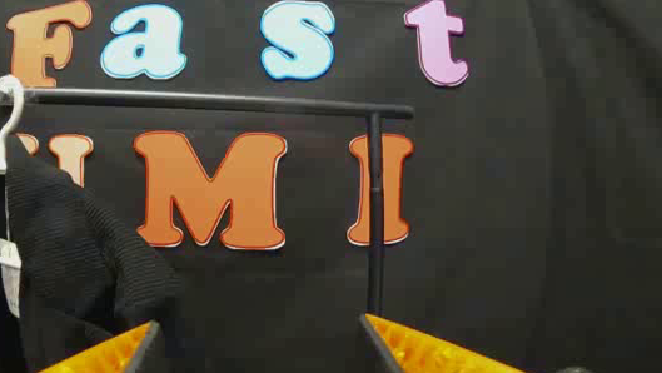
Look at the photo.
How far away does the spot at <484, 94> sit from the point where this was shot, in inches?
43.5 in
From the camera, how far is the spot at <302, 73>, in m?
0.999 m
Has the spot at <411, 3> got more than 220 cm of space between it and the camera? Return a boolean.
false
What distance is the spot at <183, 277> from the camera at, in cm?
92.7 cm
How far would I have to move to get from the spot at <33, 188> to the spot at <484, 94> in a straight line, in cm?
114.2 cm
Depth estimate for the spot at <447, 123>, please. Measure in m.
1.079 m
